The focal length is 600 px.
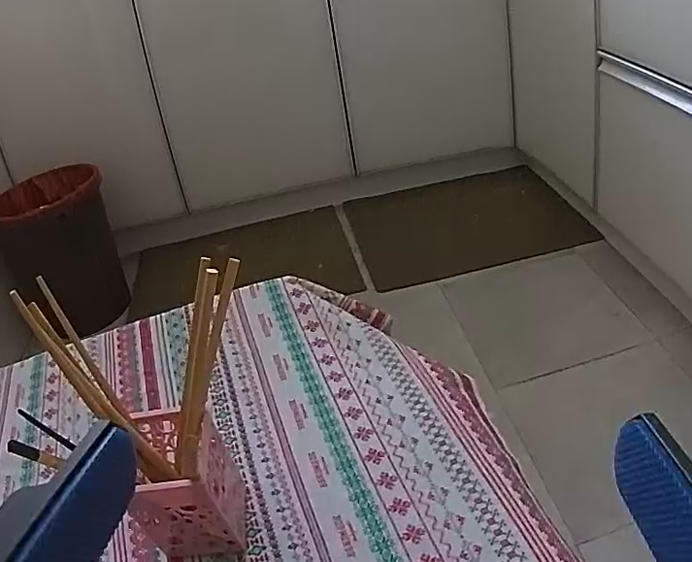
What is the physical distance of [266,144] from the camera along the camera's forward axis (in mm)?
1307

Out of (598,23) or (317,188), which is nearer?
(598,23)

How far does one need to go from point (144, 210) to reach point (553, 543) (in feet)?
3.903

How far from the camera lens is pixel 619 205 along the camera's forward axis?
3.257ft

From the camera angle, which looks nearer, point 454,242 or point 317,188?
point 454,242

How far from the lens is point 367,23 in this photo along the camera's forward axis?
119.0cm

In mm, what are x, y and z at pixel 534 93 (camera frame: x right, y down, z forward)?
(410, -409, 1218)

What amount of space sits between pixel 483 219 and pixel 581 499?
28.80 inches

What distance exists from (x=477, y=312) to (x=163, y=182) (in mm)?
754

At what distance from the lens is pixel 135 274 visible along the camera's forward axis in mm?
1327

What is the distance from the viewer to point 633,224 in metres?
0.957

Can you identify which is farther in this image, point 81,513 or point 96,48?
point 96,48

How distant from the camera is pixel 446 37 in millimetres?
1232

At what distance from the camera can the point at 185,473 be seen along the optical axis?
42.1 centimetres

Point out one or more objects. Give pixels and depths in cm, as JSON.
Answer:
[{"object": "chopsticks", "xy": [204, 357], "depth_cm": 40.9}, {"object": "holder", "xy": [191, 498], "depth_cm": 38.0}]

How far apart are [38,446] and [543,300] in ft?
2.762

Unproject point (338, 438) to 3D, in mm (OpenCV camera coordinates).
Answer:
(-8, 138, 514)

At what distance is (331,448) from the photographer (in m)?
0.504
